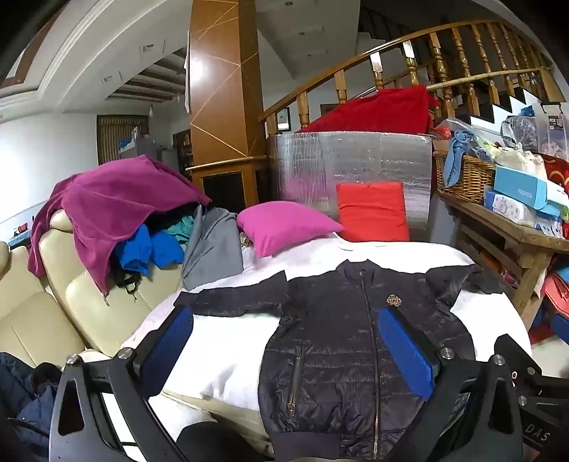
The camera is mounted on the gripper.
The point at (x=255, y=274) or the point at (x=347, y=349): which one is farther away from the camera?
The point at (x=255, y=274)
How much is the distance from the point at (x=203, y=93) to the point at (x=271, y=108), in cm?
Around 44.6 cm
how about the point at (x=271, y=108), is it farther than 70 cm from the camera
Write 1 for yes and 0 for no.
1
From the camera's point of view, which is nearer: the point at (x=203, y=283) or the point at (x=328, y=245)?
The point at (x=203, y=283)
